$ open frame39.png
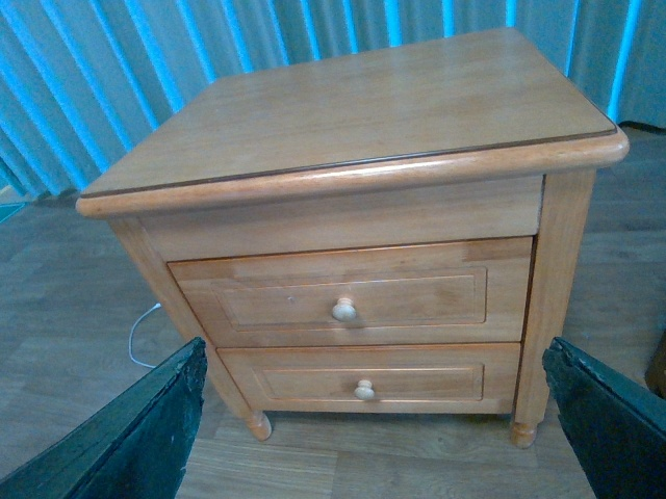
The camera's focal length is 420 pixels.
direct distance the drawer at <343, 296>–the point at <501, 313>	6.6 inches
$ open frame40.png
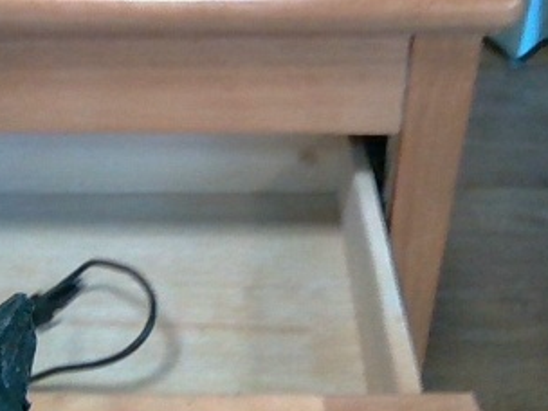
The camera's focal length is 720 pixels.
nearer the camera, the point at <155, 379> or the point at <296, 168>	the point at <155, 379>
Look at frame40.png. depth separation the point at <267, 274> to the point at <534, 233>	22.6 inches
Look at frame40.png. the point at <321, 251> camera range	19.8 inches
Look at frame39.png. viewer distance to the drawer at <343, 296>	17.6 inches
